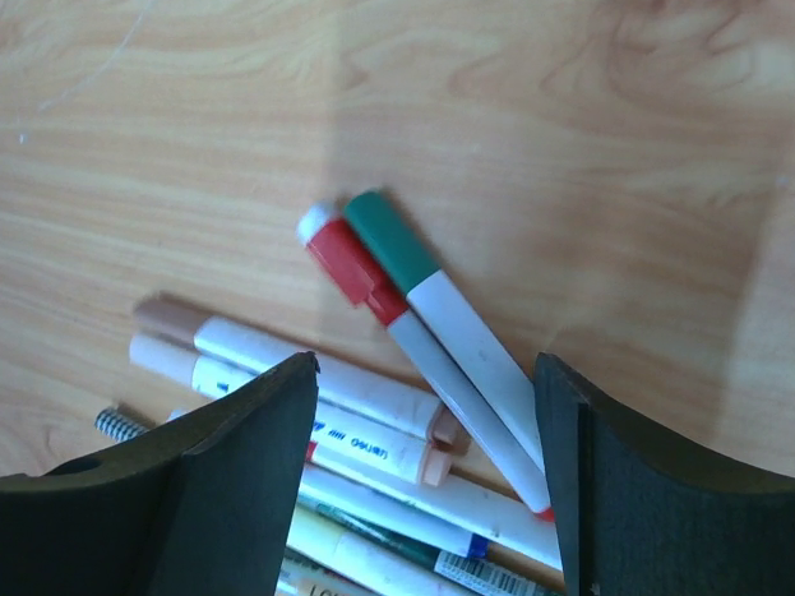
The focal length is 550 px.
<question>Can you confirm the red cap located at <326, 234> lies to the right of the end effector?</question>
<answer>No.</answer>
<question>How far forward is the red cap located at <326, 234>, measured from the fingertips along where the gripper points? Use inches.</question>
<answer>1.3 inches.</answer>
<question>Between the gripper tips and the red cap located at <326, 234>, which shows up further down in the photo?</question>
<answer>The gripper tips.</answer>
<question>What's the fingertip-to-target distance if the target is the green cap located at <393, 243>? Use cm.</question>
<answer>3.5 centimeters.</answer>
